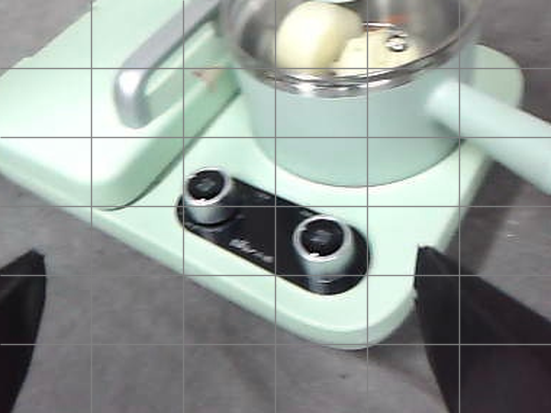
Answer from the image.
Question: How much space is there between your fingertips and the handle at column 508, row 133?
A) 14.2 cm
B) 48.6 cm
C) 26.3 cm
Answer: C) 26.3 cm

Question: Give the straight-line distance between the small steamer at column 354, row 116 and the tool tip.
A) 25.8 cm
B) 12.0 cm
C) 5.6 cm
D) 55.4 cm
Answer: A) 25.8 cm

